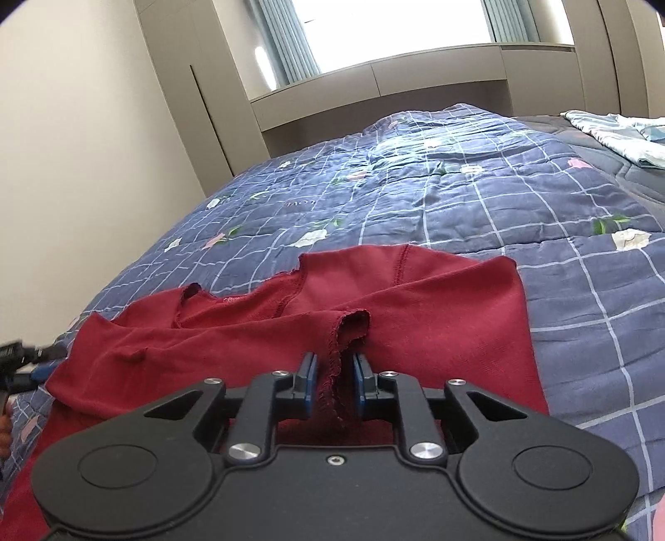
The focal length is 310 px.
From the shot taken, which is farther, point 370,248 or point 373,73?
point 373,73

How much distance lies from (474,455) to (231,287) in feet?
1.114

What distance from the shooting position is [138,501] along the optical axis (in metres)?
0.035

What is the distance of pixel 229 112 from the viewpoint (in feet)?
4.926

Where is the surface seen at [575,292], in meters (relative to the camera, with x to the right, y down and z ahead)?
(0.165, 0.005, 0.170)

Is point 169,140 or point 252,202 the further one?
point 169,140

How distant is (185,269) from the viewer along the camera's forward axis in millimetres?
442

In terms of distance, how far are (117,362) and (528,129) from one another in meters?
0.779

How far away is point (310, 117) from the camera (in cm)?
175.9

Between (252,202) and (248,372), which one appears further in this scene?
(252,202)

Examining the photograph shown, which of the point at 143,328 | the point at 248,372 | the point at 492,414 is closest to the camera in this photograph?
the point at 492,414

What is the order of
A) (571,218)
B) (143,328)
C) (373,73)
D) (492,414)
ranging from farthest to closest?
(373,73) → (143,328) → (571,218) → (492,414)

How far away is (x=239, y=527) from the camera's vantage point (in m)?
0.036

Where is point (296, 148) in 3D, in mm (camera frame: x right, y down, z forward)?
(-280, -897, 1898)

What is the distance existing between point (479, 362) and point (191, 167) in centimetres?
205.4

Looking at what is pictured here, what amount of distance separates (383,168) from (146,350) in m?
0.483

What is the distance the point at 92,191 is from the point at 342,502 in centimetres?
162.2

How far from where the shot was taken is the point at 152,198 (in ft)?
4.736

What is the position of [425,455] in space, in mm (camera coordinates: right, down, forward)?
(18, 34, 54)

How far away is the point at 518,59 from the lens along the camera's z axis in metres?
1.037

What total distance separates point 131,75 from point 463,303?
2.043 m

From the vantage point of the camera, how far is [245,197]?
2.384 ft

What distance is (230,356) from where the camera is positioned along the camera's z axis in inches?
8.25
